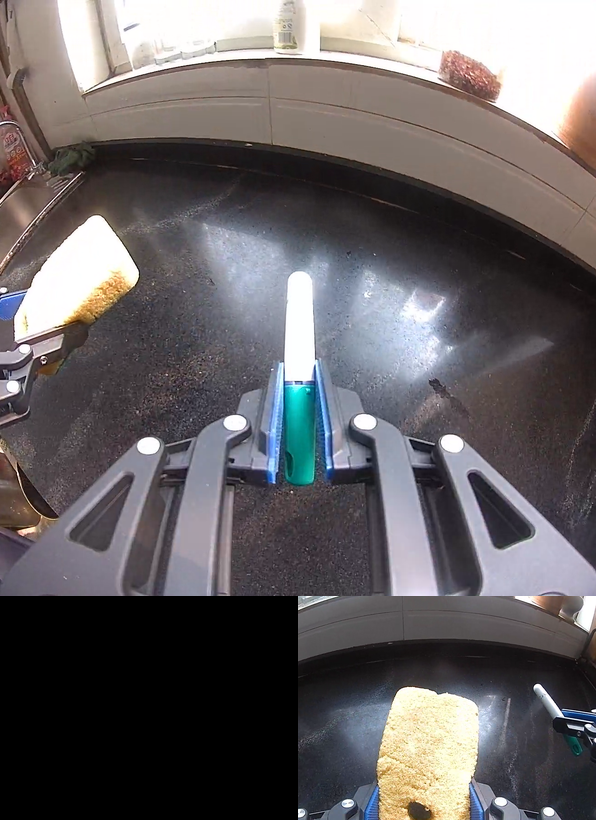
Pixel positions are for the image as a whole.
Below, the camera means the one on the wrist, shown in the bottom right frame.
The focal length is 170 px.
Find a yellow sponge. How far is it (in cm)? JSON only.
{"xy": [429, 758], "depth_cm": 10.1}
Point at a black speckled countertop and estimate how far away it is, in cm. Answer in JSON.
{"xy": [311, 742], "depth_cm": 25.0}
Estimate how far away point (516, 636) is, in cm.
36.7
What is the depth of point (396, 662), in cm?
37.3
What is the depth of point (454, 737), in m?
0.110
